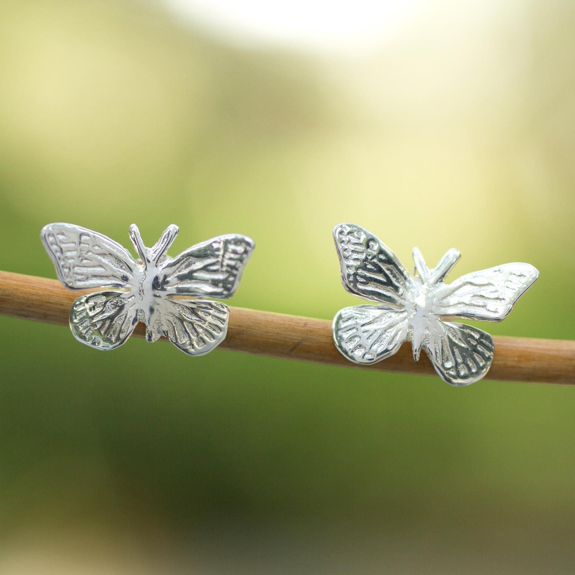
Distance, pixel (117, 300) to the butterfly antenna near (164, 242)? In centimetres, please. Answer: 0.5 centimetres
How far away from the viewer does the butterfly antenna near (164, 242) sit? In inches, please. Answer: 2.2 inches
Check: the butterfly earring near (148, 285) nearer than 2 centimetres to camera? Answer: Nope
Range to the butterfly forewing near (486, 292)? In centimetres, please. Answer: 5.7 centimetres
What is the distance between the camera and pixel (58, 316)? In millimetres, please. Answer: 56 millimetres
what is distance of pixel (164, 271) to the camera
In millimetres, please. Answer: 55 millimetres
